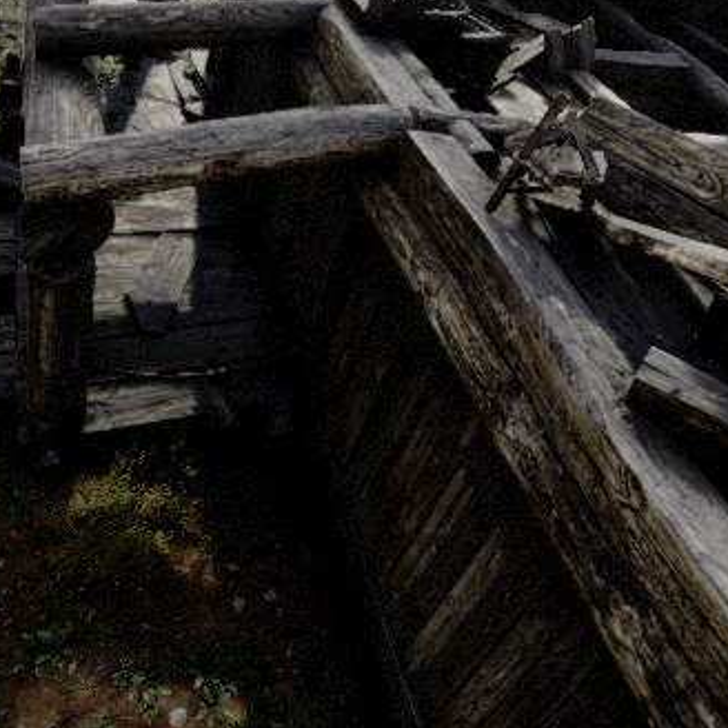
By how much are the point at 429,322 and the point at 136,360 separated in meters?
3.42

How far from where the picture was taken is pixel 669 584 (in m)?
3.05

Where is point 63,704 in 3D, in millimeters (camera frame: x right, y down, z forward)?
(-1863, 2128, 5244)

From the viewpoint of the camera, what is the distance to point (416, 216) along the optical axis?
482 centimetres

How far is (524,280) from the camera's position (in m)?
3.98

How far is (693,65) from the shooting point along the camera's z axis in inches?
317

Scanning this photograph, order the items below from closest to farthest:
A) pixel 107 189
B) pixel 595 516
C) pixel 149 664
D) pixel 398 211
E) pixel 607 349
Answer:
pixel 595 516 → pixel 607 349 → pixel 107 189 → pixel 398 211 → pixel 149 664

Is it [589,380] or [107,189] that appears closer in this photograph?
[589,380]

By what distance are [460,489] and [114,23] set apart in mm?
4783

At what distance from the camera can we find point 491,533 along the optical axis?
14.3ft

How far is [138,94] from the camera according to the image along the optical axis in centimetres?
1086

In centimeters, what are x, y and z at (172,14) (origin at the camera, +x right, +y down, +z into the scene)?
(-165, -306, 614)

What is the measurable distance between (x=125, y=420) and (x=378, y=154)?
328 centimetres

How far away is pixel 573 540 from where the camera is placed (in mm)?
3496

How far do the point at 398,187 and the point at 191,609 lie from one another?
11.6 ft

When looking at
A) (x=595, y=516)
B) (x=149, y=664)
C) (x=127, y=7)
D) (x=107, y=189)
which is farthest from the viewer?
(x=127, y=7)

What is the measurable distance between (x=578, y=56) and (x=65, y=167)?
16.8ft

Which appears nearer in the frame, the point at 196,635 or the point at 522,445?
the point at 522,445

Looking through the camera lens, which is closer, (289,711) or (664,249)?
(664,249)

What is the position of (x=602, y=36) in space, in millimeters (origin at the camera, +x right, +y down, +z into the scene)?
(3807, -5243, 10372)

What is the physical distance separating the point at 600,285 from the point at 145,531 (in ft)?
13.6

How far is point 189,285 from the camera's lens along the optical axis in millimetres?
7894

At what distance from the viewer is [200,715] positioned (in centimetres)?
535
